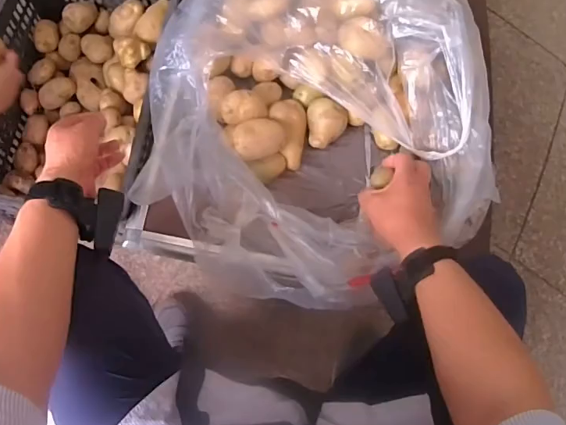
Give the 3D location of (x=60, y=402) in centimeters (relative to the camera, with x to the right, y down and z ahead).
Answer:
(-22.9, 20.6, 44.2)

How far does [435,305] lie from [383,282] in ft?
0.30

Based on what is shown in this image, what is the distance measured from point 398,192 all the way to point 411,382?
343 mm

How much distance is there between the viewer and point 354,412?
495 mm

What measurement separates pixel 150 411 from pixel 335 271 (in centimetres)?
29.0

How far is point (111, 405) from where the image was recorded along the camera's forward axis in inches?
17.49

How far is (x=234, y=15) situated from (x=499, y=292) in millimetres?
550

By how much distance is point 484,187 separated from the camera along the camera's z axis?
67.4cm

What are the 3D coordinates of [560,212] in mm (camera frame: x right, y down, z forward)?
(707, 12, 1075)

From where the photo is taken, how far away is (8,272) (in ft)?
1.21

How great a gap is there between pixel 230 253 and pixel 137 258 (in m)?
0.39

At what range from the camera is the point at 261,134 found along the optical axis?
63.6cm

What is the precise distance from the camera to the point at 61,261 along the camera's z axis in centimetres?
41.4

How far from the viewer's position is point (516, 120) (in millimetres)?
1121

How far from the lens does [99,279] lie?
1.537ft

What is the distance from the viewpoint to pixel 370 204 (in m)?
0.59

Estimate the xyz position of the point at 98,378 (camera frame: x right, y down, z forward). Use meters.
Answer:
(-0.181, 0.170, 0.438)

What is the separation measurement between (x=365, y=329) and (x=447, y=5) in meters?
0.59
